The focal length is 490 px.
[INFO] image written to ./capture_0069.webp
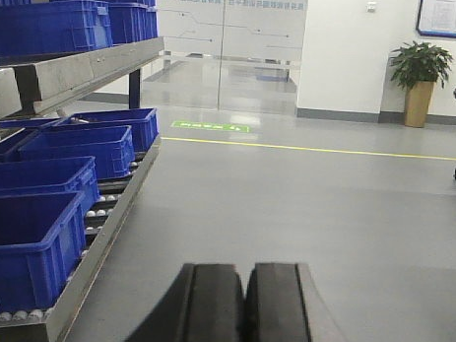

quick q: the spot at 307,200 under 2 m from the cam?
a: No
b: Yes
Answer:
a
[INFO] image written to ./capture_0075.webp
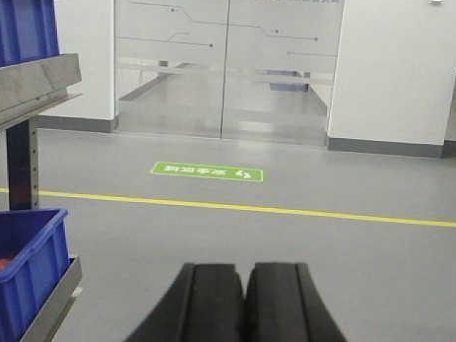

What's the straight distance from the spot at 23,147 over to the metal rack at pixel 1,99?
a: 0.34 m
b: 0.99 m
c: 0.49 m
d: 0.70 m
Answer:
c
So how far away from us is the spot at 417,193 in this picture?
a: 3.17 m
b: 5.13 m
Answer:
a
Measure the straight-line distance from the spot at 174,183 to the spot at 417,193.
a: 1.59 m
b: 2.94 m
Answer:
a
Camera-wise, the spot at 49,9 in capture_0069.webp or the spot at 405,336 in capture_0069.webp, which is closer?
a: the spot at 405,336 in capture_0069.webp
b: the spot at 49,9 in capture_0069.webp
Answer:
b
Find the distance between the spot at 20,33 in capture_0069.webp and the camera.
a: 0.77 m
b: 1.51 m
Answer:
b
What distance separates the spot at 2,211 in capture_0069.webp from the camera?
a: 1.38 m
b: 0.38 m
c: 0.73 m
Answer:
a
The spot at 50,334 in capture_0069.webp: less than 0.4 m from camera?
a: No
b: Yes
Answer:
a
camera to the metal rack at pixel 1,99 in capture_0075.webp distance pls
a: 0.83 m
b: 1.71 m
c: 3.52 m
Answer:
a
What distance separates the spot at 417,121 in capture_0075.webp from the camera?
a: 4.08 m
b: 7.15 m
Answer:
a
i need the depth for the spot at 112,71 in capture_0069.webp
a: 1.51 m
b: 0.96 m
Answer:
a
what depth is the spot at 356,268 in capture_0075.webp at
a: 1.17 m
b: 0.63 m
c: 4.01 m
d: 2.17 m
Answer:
d
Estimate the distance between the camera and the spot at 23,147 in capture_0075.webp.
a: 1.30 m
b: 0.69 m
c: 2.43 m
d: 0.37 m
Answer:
a
